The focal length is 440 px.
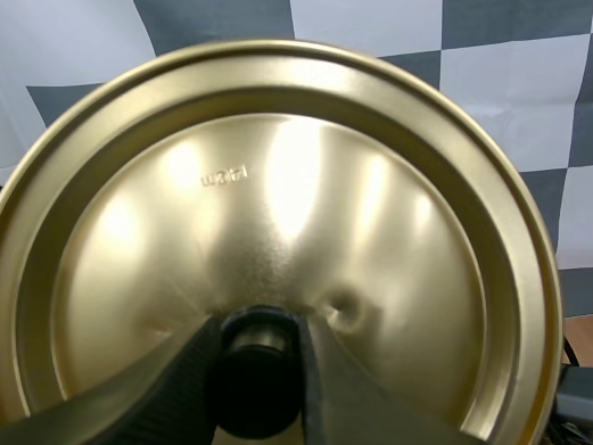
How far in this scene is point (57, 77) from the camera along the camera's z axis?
1.551 feet

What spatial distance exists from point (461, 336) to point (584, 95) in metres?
0.47

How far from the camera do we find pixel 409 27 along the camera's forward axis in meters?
0.46

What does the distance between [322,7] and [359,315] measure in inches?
15.59

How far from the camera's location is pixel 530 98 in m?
0.50

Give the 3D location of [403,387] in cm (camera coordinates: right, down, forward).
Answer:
(3.6, 5.5, 14.7)

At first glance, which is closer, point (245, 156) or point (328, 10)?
point (245, 156)

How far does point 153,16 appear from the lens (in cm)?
44.5

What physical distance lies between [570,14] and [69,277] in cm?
52.6

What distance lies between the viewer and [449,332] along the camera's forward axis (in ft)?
0.49

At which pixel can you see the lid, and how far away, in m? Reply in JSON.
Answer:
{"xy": [278, 176], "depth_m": 0.146}

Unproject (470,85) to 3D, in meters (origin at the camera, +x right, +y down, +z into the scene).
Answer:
(0.197, -0.155, 0.493)

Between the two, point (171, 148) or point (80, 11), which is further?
point (80, 11)

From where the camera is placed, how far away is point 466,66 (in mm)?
482

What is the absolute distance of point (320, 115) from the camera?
148 millimetres

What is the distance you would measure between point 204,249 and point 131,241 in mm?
25

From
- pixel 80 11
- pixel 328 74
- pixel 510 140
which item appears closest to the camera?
pixel 328 74

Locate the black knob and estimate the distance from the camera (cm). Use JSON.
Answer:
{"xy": [258, 387], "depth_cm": 11.0}

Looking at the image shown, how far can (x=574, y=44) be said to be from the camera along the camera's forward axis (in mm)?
464
